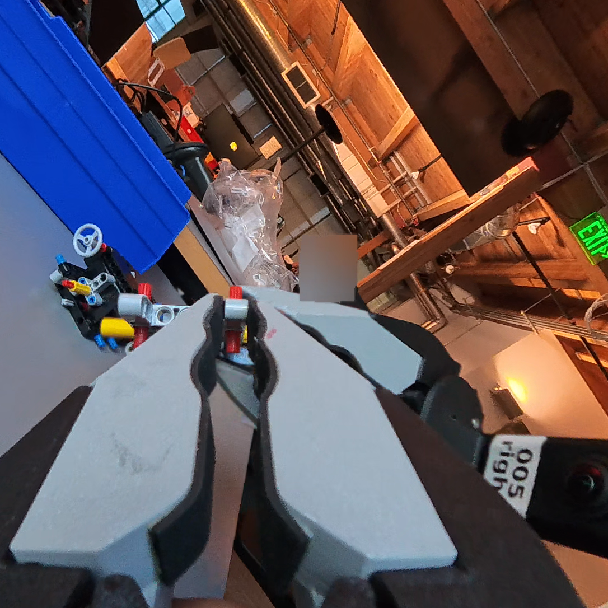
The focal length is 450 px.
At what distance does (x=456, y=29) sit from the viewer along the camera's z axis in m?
3.975

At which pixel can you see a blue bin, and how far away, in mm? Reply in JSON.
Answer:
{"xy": [37, 80], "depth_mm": 359}

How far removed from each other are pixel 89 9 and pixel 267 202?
0.442 m

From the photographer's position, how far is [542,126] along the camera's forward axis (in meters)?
3.747

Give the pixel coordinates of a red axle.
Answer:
(233, 343)

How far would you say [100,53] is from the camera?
0.830m

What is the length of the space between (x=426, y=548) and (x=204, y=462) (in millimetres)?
37

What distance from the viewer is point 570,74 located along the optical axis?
3.944 metres

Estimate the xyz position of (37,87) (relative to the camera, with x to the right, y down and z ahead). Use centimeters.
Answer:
(-22.5, -17.8, 36.1)

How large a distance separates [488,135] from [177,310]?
171.44 inches

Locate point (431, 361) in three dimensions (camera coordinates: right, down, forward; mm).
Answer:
(58, 30, 230)

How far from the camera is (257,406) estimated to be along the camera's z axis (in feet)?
0.549

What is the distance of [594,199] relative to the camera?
13.361 ft

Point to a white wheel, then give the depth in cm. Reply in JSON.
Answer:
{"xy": [87, 240], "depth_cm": 30.0}

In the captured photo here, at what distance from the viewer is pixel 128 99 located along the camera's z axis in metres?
1.041

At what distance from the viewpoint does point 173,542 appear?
6.5 cm

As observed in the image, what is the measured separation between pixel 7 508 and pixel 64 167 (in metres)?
0.398
